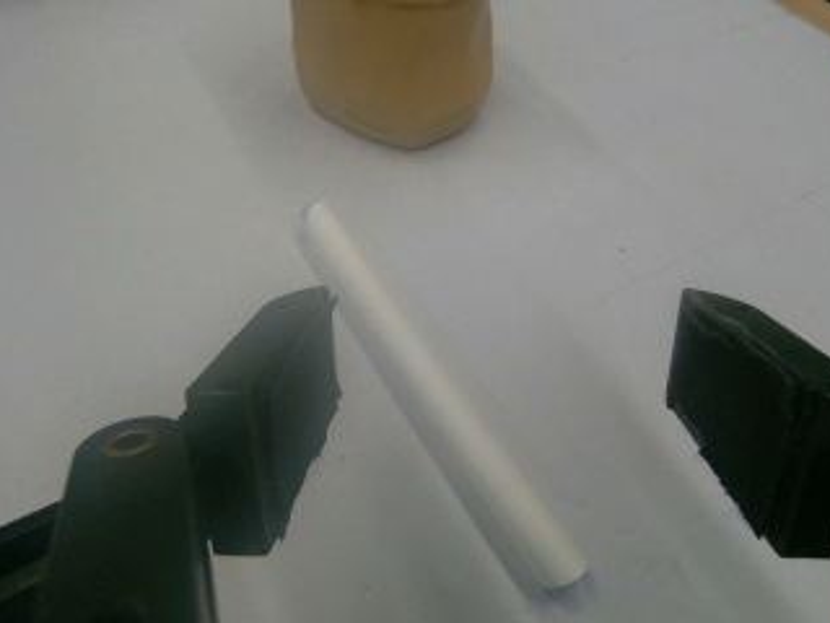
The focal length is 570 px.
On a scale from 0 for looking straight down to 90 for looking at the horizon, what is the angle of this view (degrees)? 36
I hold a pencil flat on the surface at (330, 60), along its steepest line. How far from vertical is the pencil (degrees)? 4
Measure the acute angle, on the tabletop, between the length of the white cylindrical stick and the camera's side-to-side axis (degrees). 60
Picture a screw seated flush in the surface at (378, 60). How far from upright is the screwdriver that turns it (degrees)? 85
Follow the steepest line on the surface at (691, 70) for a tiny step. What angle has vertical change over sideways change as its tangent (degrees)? 0
